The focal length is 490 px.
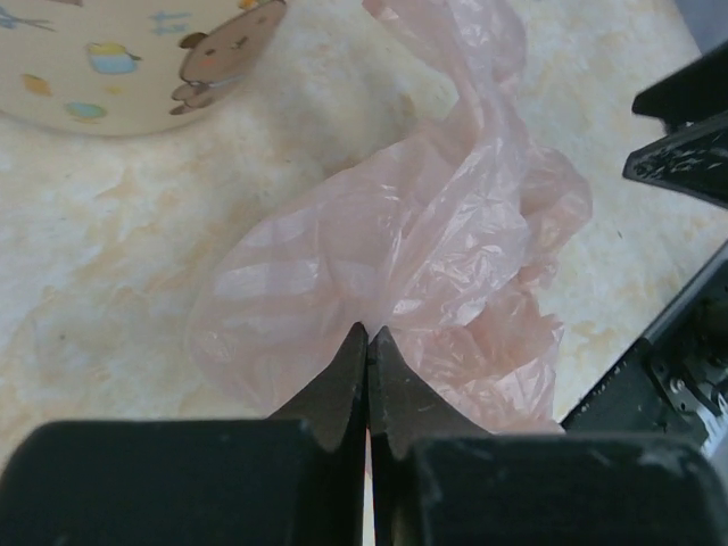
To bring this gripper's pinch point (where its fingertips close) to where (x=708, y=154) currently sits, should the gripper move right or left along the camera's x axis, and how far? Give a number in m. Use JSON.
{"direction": "right", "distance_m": 0.149}

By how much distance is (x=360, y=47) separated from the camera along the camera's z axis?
0.373 m

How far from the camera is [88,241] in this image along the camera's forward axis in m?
0.273

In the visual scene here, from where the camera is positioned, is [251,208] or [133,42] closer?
[133,42]

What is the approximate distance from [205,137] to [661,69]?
0.506 meters

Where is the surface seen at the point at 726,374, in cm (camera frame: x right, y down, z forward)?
(35.0, 9.8, 46.5)

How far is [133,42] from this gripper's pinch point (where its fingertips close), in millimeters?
144

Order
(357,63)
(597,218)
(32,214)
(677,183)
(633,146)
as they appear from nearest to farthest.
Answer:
(677,183) < (32,214) < (357,63) < (597,218) < (633,146)

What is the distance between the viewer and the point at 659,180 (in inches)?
9.01

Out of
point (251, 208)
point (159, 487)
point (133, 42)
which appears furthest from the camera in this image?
point (251, 208)

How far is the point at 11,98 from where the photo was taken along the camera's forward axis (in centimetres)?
23.0

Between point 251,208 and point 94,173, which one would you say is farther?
point 251,208

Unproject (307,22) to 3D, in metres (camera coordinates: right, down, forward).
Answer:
(-0.041, -0.183, 0.357)

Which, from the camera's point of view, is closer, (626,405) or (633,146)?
(626,405)

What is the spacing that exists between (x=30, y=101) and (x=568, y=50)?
1.487 ft

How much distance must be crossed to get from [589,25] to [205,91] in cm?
42.9

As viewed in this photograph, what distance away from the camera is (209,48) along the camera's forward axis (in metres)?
0.210

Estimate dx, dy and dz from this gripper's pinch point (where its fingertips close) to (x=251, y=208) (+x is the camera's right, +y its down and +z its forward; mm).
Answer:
(-73, -60, 167)

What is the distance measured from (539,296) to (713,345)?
19.6 cm

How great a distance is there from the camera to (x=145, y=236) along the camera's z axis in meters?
0.286

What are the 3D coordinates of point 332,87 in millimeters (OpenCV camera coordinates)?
(-23, -135, 356)

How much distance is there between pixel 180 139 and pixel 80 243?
0.086 meters

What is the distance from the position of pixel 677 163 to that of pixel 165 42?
225 mm

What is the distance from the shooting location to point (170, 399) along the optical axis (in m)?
0.276

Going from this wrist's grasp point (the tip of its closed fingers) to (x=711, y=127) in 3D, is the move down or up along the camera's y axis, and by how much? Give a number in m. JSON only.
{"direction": "up", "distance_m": 0.081}

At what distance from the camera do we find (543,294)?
0.403m

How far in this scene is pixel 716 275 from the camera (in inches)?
19.50
